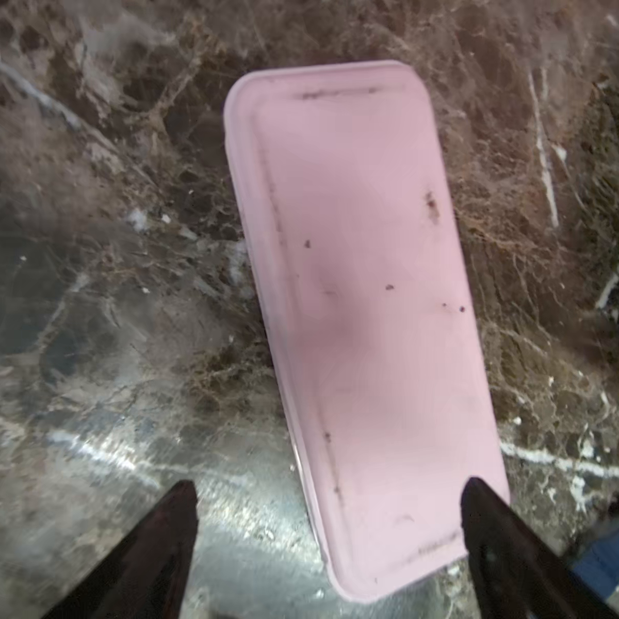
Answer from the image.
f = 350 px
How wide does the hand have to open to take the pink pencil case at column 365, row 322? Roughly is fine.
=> 89 mm
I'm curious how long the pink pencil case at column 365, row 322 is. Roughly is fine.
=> 199 mm
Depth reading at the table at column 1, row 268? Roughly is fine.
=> 131 mm
